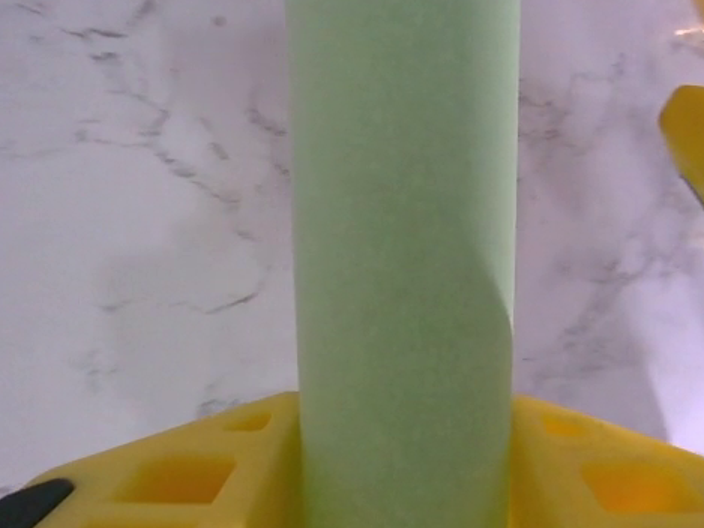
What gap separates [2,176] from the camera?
164mm

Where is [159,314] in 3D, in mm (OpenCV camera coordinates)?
(-60, 16, 191)

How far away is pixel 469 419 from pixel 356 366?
1.5cm

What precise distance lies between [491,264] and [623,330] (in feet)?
1.06

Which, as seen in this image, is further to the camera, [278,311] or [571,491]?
[278,311]

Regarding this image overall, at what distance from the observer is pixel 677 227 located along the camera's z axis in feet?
1.26

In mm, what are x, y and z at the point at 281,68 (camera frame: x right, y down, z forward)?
(-25, -70, 209)

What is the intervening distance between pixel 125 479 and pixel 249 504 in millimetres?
15

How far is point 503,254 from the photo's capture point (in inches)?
2.63

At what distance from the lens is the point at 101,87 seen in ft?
0.58

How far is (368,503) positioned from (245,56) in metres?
0.17

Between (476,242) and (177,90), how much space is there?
0.503 ft

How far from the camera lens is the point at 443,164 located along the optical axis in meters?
0.06

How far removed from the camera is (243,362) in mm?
208

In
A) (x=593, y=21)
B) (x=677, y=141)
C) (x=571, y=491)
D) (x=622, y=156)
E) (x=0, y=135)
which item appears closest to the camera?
(x=571, y=491)

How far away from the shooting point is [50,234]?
0.17 metres

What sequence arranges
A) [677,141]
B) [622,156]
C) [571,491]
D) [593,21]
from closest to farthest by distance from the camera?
1. [571,491]
2. [677,141]
3. [593,21]
4. [622,156]

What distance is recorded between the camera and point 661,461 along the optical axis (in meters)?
0.07

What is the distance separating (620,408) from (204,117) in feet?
0.98

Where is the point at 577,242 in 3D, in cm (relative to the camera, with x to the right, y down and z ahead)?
(12.5, -1.2, 31.6)

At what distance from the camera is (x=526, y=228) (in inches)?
11.45

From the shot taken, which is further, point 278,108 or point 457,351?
point 278,108
